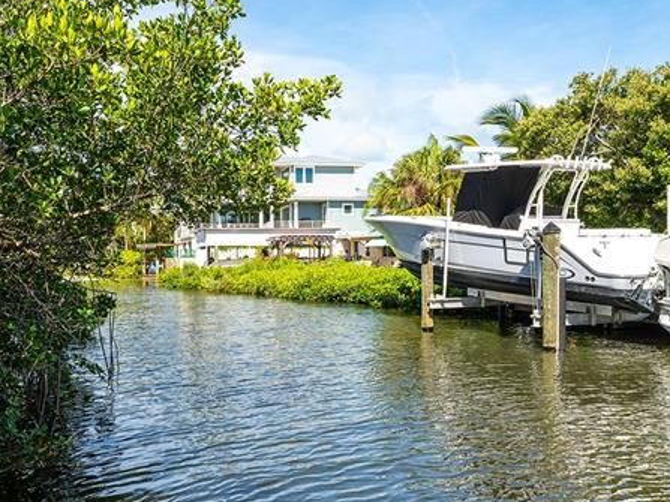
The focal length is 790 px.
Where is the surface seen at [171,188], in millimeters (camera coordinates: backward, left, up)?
(-7110, 1508, 580)

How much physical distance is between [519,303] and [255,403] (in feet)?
37.3

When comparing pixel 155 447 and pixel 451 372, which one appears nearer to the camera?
pixel 155 447

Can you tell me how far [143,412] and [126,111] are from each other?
7507mm

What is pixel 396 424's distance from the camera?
12.0 m

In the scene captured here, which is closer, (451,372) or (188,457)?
(188,457)

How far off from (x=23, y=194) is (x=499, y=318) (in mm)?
19744

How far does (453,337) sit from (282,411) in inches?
390

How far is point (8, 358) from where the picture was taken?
724 cm

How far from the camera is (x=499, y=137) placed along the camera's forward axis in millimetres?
41332

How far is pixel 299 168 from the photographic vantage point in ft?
187

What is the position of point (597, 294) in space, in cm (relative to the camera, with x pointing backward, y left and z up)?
(-2063, -620, -107)

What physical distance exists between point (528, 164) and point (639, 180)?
5.85 m

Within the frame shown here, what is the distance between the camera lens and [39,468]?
29.5 ft

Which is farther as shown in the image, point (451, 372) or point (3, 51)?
point (451, 372)

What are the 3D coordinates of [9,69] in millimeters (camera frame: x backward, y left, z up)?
(-5170, 2242, 1260)

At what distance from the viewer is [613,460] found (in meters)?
10.2

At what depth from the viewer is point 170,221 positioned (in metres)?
7.88

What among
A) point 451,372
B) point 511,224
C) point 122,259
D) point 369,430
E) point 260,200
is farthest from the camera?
point 511,224

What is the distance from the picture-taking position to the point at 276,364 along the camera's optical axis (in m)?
17.5

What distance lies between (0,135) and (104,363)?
13.3 m

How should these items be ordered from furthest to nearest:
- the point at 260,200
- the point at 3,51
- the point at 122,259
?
the point at 122,259, the point at 260,200, the point at 3,51

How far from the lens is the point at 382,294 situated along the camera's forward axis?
1220 inches
